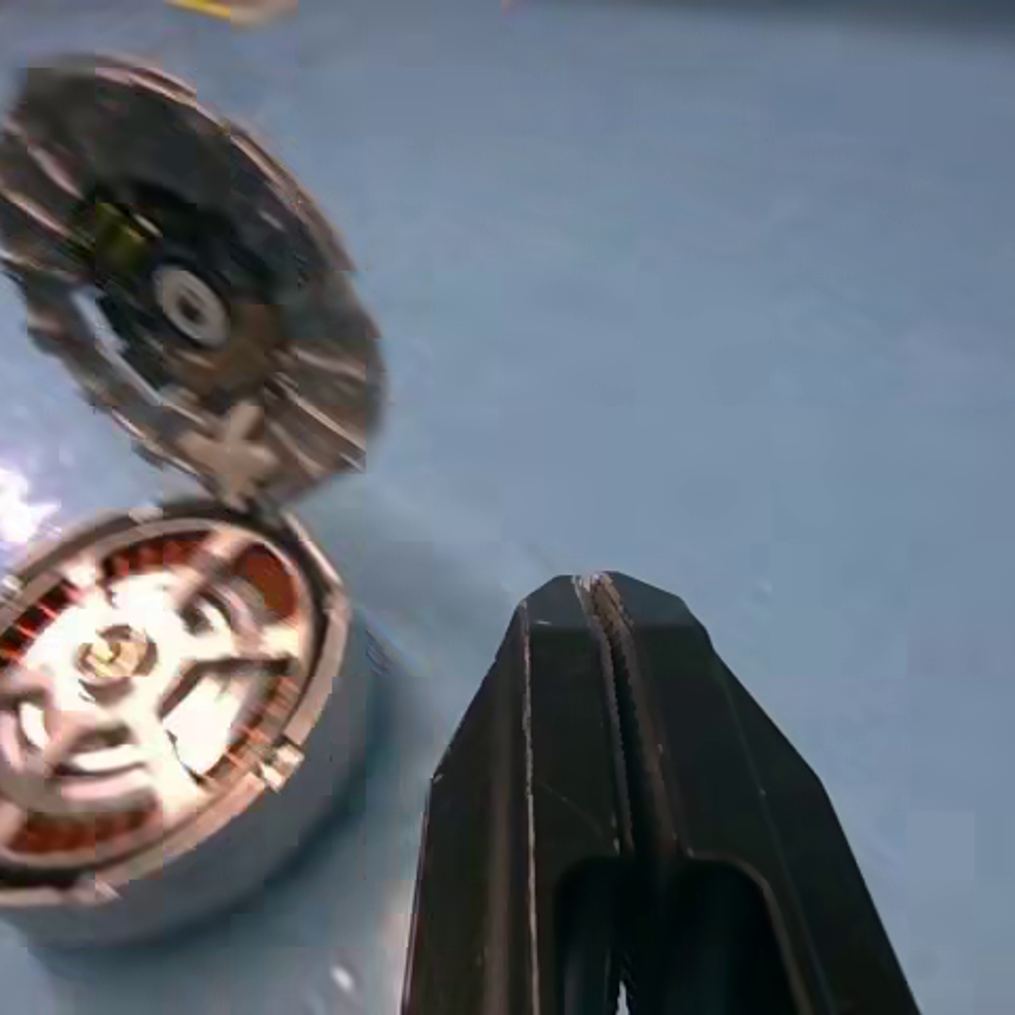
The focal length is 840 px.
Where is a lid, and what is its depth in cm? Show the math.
Position in the image: (174, 265)
Edge pixels: (10, 109), (362, 460)
Span in the image = √((362 − 10)² + (460 − 109)²) = 497 px
Physical span ≈ 9.2 cm
Distance = focal length × physical span ÷ span in the image = 840 × 9.2 ÷ 497 = 15.5 cm
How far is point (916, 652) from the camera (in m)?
0.195
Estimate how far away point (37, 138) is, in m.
0.155
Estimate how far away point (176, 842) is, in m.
0.152
